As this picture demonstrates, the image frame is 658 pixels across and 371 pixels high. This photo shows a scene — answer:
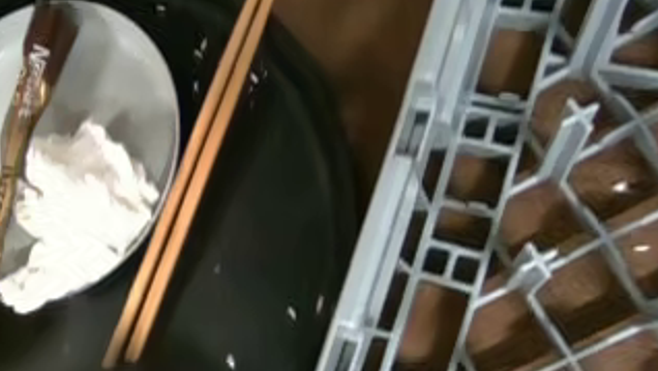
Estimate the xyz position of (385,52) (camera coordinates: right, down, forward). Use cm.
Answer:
(2.8, -7.1, 37.8)

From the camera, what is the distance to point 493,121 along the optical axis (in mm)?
339

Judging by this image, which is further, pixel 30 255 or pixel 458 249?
pixel 30 255

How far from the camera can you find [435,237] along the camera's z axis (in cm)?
34.1

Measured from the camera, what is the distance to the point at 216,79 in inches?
14.40

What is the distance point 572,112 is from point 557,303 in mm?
108

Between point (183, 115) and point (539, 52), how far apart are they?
0.188 meters

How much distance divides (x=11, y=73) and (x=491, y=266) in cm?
31.3

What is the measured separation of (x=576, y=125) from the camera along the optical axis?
0.262 metres

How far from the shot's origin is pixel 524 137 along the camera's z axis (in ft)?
1.101

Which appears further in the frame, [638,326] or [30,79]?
[30,79]

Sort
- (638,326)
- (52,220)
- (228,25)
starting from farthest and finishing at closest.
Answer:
(228,25), (52,220), (638,326)

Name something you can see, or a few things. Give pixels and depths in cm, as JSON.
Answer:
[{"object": "crumpled napkin", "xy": [77, 206], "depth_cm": 34.5}, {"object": "wooden chopsticks", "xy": [201, 144], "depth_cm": 36.3}, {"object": "large round black tray", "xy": [263, 309], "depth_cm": 35.5}, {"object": "white plate", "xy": [131, 71], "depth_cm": 39.5}, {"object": "brown-and-gold wrapper strip", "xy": [25, 102], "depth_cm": 37.4}]

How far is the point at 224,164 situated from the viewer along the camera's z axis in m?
0.377

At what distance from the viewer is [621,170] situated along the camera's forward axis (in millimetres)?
336

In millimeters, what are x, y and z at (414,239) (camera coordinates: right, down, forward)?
(40, 26, 340)

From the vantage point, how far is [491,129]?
1.109 ft

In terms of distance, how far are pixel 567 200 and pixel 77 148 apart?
0.245m
